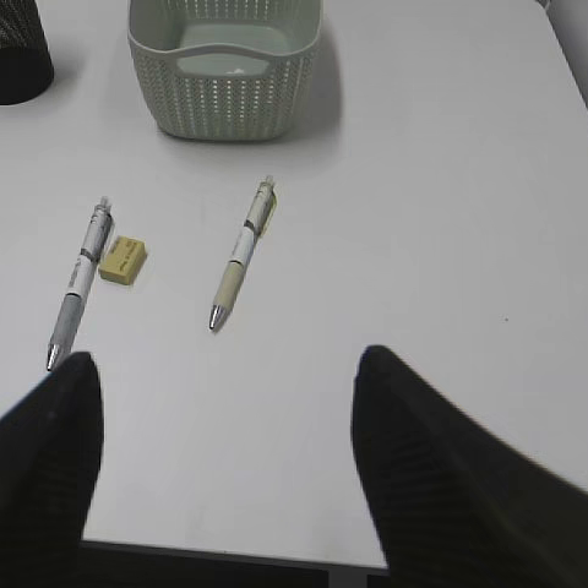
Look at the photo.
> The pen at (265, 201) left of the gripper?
No.
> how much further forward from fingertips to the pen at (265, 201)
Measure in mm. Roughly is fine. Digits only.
330
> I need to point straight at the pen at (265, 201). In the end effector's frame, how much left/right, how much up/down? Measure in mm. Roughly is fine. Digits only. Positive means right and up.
[32, -65]
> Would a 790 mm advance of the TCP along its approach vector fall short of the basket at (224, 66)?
No.
